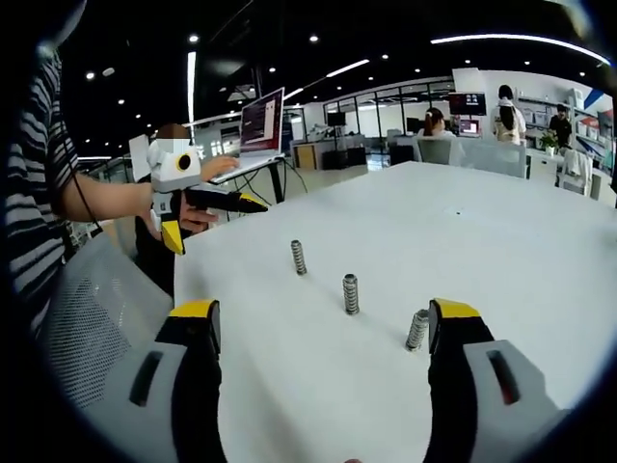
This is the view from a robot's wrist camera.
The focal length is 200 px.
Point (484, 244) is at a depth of 29.9 cm.
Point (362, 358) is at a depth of 16.9 cm.
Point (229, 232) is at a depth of 54.6 cm.
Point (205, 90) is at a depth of 358.7 cm.
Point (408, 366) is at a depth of 14.7 cm.
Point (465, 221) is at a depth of 40.1 cm.
